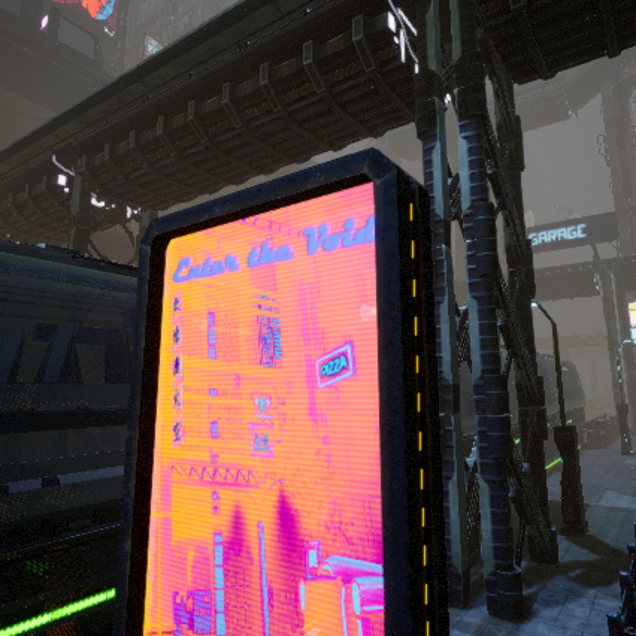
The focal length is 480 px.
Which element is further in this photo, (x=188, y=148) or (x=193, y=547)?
(x=188, y=148)

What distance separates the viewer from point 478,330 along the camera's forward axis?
789 centimetres

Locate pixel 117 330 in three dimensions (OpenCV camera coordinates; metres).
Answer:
(-2.39, 0.14, 6.10)

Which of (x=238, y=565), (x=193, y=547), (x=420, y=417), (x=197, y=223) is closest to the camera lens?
(x=420, y=417)

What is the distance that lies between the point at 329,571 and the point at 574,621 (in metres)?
3.80

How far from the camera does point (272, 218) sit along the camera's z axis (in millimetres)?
3757

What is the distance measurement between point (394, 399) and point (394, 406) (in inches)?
1.5

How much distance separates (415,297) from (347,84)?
9400mm

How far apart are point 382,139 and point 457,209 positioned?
44.7 meters

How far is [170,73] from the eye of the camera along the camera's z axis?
43.8 feet

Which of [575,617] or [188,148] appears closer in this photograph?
[575,617]

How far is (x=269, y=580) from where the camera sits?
6.84 metres

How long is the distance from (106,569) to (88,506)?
282 centimetres

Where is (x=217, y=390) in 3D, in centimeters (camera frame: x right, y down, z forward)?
(-131, 96, 667)

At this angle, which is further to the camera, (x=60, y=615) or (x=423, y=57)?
(x=423, y=57)

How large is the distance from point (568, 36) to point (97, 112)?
1352 centimetres

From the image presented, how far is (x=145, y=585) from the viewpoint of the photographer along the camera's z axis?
3706mm

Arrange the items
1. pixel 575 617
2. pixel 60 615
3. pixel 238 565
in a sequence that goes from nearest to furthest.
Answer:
pixel 60 615
pixel 238 565
pixel 575 617

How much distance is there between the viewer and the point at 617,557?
941 centimetres

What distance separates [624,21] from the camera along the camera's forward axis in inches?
321

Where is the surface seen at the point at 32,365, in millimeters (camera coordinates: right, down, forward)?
(-15391, 2475, 28114)

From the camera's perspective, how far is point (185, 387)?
13.5ft

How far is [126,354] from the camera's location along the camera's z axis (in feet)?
19.8
